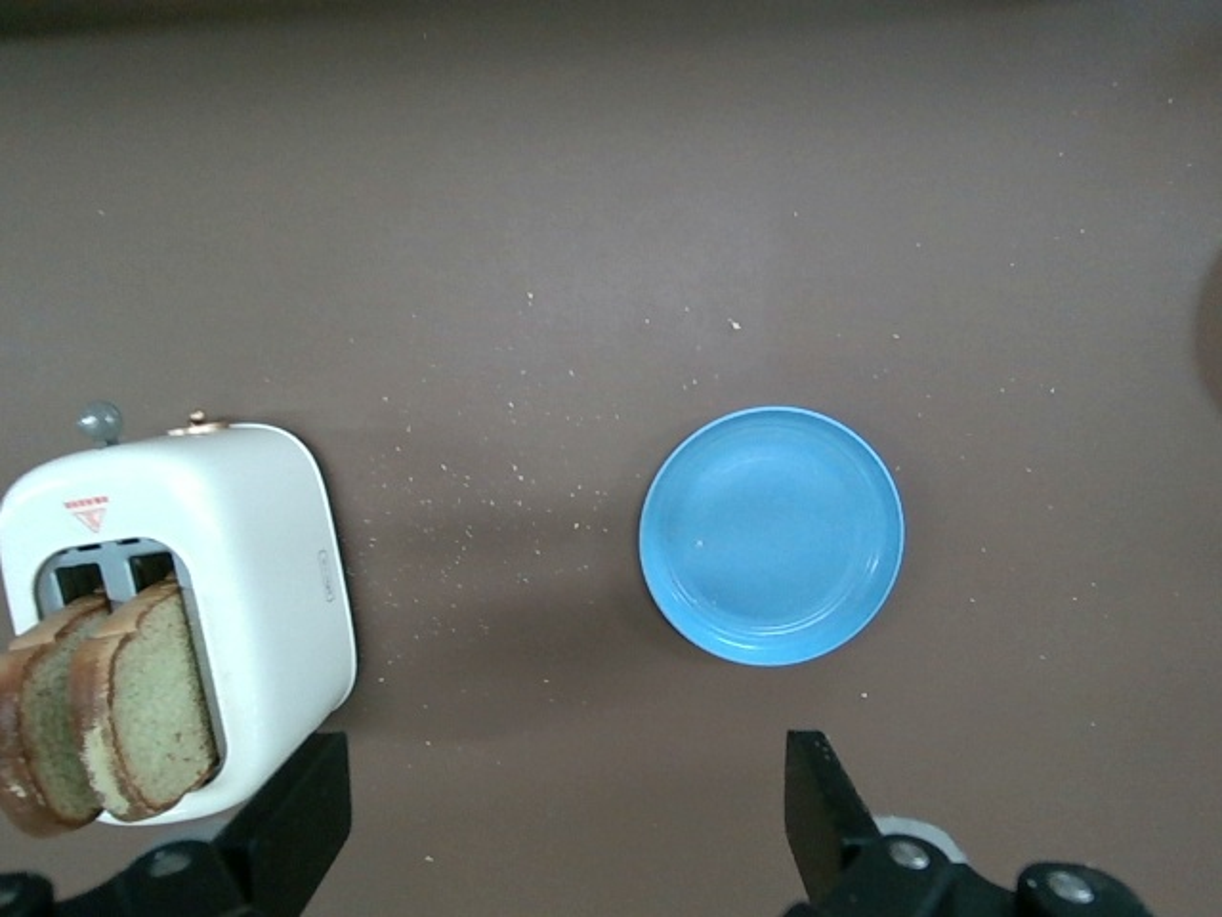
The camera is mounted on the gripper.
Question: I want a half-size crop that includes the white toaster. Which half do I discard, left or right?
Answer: right

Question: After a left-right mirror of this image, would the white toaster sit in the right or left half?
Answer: right

